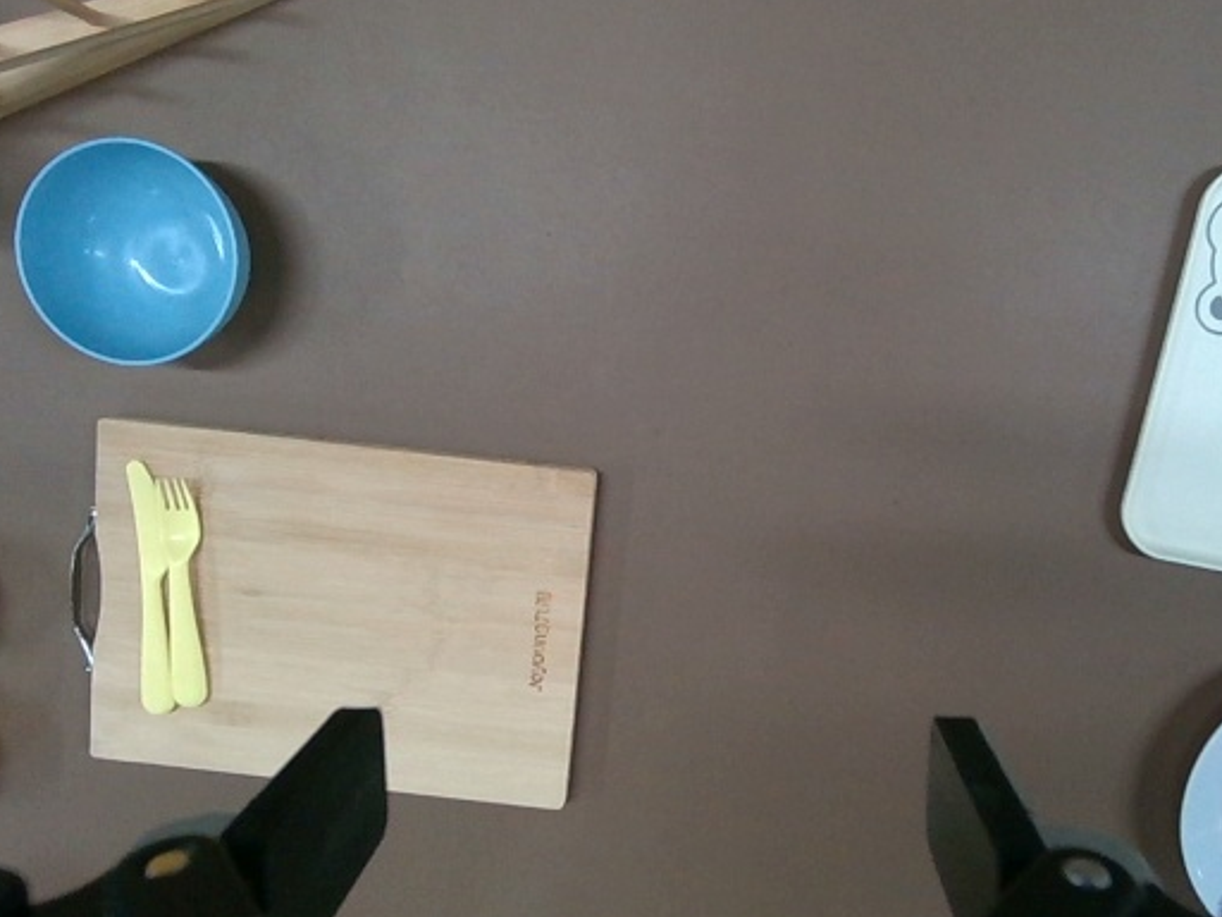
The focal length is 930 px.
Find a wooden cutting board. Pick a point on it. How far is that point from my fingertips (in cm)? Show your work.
Where the fingertips would meet: at (658, 768), depth ≈ 16.4 cm
Wooden cutting board: at (409, 586), depth ≈ 61.8 cm
Forward = object depth − fingertip depth = 61.8 − 16.4 = 45.4 cm
Right of the fingertips ≈ -19.5 cm
Down from the fingertips ≈ 5.0 cm
Straight-line distance = √(forward² + right² + down²) = √(45.4² + (-19.5)² + 5.0²) = 49.7 cm
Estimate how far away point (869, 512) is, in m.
0.625
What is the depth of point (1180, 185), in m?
0.599
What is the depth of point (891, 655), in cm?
63.7
